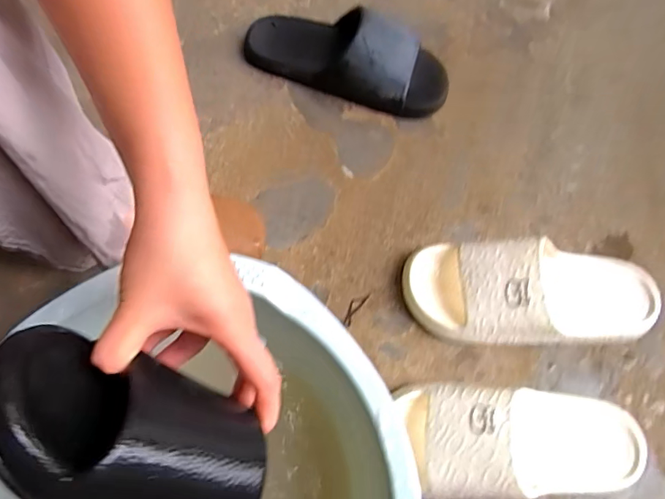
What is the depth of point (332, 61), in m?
0.552
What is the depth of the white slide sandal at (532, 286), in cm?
49.2
